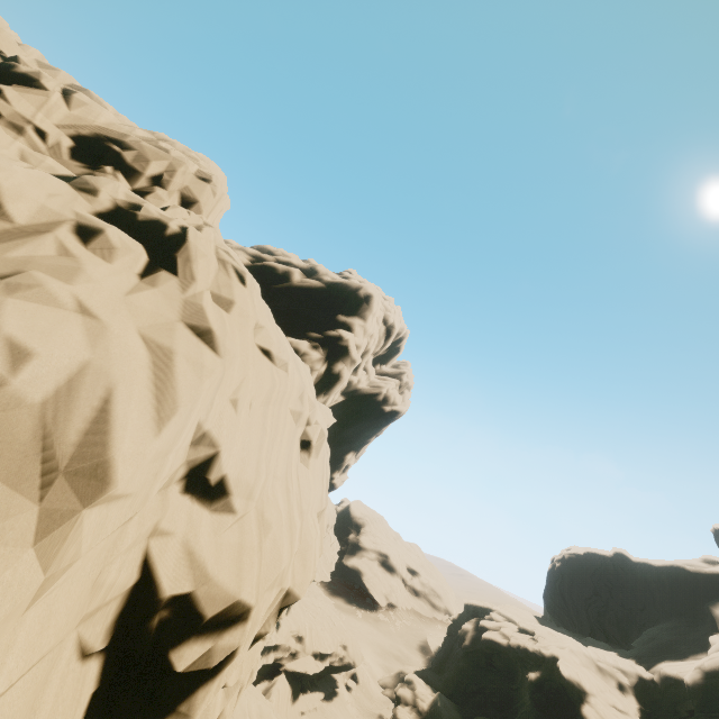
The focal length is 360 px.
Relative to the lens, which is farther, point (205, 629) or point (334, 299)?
point (334, 299)

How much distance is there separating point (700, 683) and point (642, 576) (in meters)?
20.4

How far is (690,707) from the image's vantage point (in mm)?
30891

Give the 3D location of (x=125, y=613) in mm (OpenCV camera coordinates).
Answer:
(-4553, 4946, 6988)

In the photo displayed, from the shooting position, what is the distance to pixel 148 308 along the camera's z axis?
339 inches

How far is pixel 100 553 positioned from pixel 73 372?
123 inches

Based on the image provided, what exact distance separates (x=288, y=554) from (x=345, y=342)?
71.8 ft

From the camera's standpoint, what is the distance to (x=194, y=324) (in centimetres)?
920

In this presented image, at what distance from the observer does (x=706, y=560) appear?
44.7 meters

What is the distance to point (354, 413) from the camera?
3928 cm

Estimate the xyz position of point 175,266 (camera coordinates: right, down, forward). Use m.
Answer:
(-5.50, -2.78, 10.77)

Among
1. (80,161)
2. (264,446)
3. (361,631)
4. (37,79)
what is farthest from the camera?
(361,631)

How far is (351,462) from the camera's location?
4709 centimetres

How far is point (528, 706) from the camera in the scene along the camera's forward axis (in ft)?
111

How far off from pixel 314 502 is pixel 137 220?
11637mm

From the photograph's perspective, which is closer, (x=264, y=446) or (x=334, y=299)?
(x=264, y=446)

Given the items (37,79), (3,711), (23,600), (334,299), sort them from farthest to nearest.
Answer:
1. (334,299)
2. (37,79)
3. (3,711)
4. (23,600)

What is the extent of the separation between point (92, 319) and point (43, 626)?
5.14m

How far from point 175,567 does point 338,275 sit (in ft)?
106

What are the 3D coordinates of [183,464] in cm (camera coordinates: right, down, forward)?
(-390, 233, 797)

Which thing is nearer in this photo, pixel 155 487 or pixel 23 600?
pixel 23 600

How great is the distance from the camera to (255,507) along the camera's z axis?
1021 centimetres

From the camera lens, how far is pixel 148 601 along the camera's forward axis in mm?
7238
